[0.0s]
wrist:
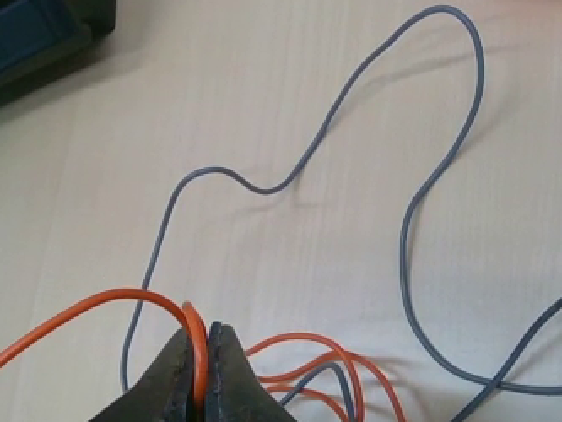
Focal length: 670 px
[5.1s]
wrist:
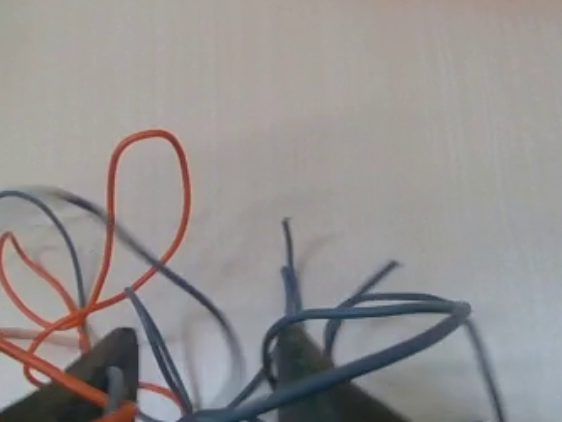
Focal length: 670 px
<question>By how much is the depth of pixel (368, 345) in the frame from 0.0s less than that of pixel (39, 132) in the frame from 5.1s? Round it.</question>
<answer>5 centimetres</answer>
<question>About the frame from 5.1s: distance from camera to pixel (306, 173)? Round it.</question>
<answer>roughly 21 centimetres</answer>
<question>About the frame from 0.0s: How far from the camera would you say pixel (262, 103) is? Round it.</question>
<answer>roughly 25 centimetres</answer>
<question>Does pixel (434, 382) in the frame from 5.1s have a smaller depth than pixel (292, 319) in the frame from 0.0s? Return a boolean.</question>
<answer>true</answer>
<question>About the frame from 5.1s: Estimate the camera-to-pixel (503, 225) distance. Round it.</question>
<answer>roughly 19 centimetres</answer>
